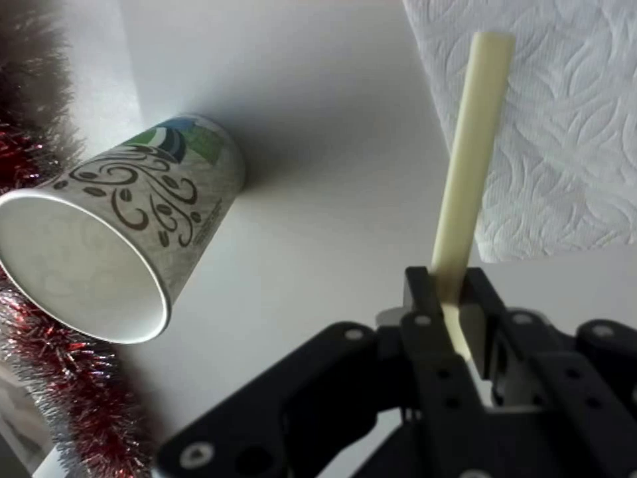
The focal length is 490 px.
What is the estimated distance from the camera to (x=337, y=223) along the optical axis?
31.5 centimetres

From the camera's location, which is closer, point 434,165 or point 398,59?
point 398,59

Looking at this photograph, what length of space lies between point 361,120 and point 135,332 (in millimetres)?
159

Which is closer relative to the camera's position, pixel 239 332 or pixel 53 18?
pixel 53 18

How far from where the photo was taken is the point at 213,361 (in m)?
0.460

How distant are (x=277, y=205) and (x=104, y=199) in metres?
0.128

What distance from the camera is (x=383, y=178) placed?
0.928ft

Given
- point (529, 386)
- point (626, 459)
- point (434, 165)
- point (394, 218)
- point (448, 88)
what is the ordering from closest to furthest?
1. point (626, 459)
2. point (529, 386)
3. point (448, 88)
4. point (434, 165)
5. point (394, 218)

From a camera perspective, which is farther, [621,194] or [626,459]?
[621,194]

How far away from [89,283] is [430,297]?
190mm

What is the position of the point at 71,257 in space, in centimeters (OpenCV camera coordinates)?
(-12.2, 0.9, 25.4)

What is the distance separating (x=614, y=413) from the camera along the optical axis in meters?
0.081

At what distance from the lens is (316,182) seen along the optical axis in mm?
301

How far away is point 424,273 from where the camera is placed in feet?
0.517

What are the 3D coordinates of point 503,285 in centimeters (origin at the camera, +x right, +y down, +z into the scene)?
(11.8, 2.9, 30.2)

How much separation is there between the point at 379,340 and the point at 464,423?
4.5 centimetres

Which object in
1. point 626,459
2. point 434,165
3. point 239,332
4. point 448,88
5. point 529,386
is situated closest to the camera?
point 626,459

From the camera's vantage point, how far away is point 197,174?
260mm

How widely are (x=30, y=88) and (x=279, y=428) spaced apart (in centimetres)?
32.5

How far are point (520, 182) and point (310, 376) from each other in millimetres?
197

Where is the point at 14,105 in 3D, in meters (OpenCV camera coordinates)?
(-0.195, -0.086, 0.334)

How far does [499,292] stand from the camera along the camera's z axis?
0.306 meters

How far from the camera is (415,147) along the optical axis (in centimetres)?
26.4
